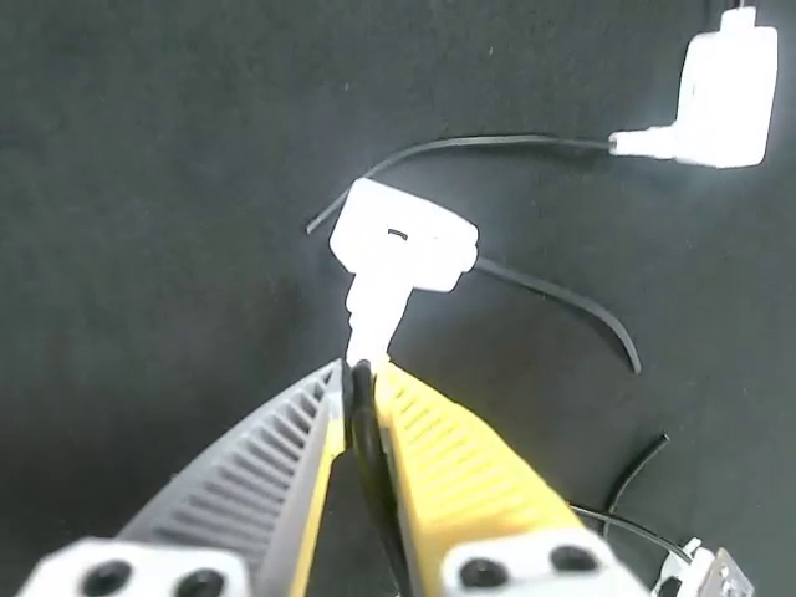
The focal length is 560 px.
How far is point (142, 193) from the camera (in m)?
0.19
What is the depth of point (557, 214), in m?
0.25
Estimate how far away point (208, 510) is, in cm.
8.5
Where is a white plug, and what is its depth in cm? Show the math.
Position in the image: (719, 129)
Endpoints: (687, 162), (703, 34)
Span in the image = √((703 − 687)² + (162 − 34)²) = 129 px
Physical span ≈ 5.2 cm
Depth = focal length × physical span ÷ span in the image = 560 × 5.2 ÷ 129 = 22.6 cm
